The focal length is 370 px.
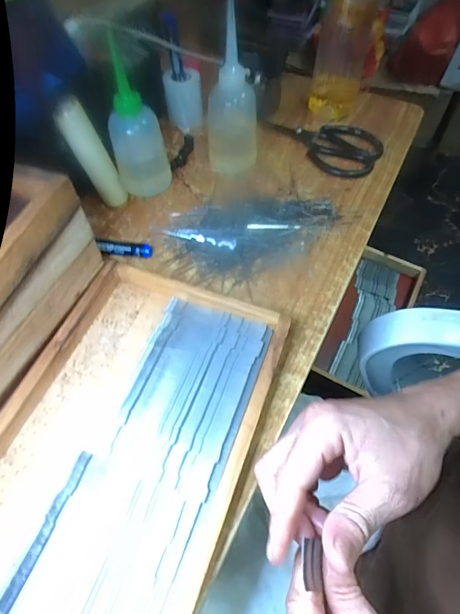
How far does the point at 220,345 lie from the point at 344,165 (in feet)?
1.049

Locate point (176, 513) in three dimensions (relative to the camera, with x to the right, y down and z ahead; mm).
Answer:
(-40, 154, 276)

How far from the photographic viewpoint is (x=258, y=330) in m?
0.356

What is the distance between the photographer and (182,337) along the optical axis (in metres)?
0.360

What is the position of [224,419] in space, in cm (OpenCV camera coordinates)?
(-0.5, 9.5, 31.2)

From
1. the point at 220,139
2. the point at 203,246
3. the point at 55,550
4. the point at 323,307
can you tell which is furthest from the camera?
the point at 220,139

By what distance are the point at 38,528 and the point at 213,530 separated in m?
0.130

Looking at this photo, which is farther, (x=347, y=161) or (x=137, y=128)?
(x=347, y=161)

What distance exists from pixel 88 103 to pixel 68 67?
36mm

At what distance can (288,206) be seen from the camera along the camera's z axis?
1.486 ft

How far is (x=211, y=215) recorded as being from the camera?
446 mm

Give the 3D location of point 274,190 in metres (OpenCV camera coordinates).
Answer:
(0.057, -0.152, 0.481)

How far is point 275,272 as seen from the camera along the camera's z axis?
16.09 inches

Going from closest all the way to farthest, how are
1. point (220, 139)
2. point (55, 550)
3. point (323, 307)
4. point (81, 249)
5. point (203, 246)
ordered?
point (55, 550)
point (81, 249)
point (323, 307)
point (203, 246)
point (220, 139)

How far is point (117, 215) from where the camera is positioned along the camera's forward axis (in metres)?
0.458

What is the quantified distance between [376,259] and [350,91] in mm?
612

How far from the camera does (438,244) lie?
1.411 metres

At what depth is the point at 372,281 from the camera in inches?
42.68

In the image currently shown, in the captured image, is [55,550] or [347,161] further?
[347,161]

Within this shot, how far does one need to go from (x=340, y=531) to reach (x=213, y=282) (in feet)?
0.860

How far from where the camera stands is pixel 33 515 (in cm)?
27.9

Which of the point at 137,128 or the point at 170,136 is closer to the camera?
the point at 137,128

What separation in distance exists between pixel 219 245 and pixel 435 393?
26.0cm
